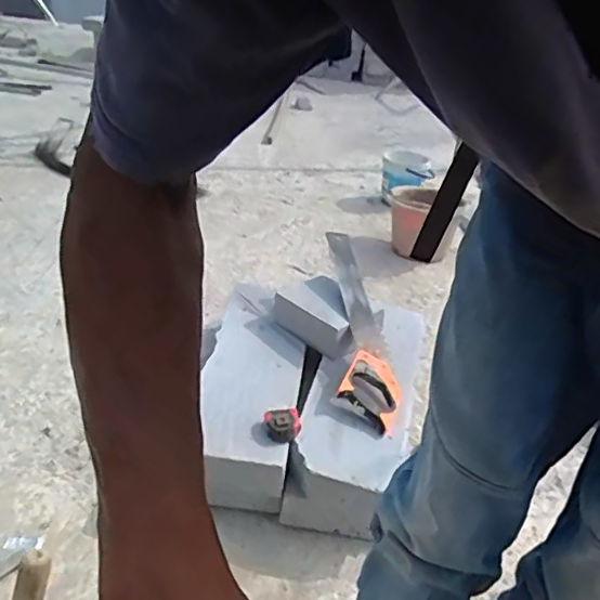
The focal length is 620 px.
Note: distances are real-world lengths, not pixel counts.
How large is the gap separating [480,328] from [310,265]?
4.966ft

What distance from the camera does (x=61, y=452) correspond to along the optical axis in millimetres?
1227

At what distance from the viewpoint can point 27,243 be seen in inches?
78.90

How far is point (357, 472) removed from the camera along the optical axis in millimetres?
1052

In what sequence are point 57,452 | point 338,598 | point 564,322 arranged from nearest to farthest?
point 564,322 < point 338,598 < point 57,452

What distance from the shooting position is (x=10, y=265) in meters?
1.874

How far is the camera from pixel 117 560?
10.81 inches

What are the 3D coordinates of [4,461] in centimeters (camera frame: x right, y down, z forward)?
(-56.7, 31.1, 119.6)

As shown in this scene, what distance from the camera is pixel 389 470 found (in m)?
1.081

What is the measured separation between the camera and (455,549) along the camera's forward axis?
54.2 centimetres

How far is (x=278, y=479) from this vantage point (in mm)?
1061

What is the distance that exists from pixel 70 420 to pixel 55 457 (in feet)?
0.332

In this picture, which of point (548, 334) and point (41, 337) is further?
point (41, 337)

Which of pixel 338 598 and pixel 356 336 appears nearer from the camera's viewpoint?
pixel 338 598

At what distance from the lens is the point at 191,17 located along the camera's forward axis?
0.268 metres

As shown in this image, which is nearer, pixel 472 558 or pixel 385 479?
pixel 472 558

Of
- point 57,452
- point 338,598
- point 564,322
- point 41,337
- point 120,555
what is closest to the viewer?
point 120,555

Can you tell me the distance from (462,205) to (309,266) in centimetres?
57.0

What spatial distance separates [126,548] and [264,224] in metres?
2.085

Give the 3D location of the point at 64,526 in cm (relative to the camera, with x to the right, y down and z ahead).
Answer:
(-41.1, 39.6, 108.7)

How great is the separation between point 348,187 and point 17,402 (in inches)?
68.04

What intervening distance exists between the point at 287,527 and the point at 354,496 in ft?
0.578

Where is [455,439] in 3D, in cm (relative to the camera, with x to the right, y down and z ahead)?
(13.4, 12.0, 53.8)
